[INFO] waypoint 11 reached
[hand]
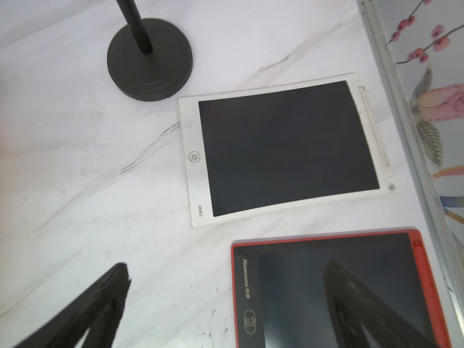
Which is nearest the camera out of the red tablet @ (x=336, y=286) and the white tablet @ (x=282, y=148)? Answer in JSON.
{"value": "red tablet"}
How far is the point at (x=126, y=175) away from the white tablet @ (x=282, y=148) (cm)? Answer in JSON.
{"value_cm": 19.7}
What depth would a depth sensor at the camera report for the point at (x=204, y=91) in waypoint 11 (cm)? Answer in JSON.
{"value_cm": 26.0}
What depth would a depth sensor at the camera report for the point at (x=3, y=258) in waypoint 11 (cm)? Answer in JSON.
{"value_cm": 20.2}
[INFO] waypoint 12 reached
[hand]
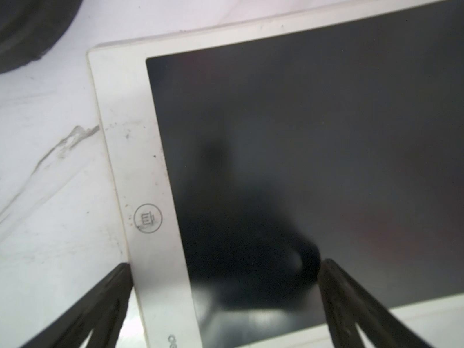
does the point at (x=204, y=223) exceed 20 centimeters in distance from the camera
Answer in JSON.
{"value": false}
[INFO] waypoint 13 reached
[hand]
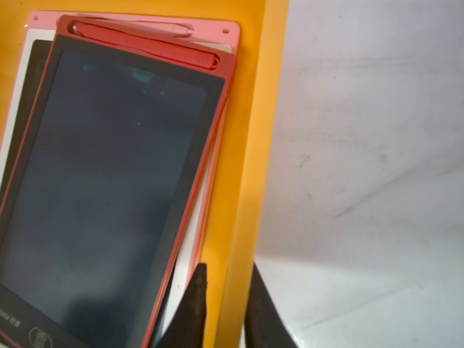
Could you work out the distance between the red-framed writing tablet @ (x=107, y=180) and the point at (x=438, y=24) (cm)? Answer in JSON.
{"value_cm": 21.7}
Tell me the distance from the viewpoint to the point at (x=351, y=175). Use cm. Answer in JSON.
{"value_cm": 12.3}
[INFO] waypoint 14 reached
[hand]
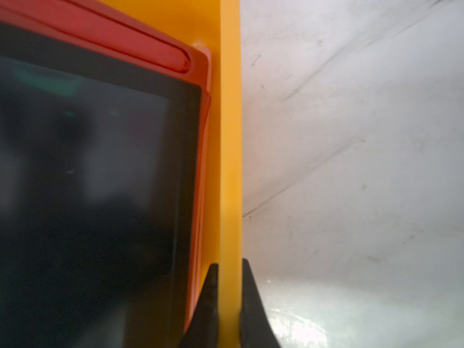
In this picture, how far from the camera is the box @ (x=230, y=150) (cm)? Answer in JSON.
{"value_cm": 6.7}
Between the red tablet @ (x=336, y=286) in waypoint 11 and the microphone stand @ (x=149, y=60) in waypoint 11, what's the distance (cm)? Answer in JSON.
{"value_cm": 28.7}
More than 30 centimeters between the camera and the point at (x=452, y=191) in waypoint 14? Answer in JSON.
{"value": false}
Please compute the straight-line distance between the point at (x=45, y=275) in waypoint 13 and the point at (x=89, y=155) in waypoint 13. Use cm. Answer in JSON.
{"value_cm": 8.2}
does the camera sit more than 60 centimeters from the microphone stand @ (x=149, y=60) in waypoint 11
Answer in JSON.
{"value": false}
